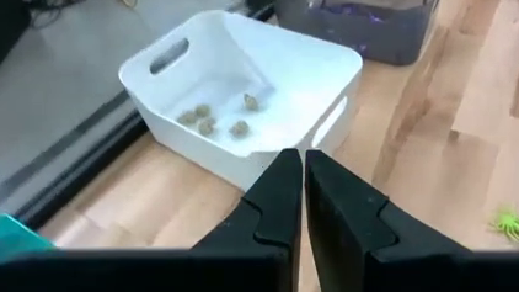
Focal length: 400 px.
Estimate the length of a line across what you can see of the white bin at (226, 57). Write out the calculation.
Actual size ≈ 15.7 cm
Edge pixels: (212, 171), (258, 21)
Size in pixels = √((258 - 212)² + (171 - 21)²) = 157 px
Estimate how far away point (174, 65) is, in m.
0.422
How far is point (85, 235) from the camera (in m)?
0.333
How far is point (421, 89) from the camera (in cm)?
42.6
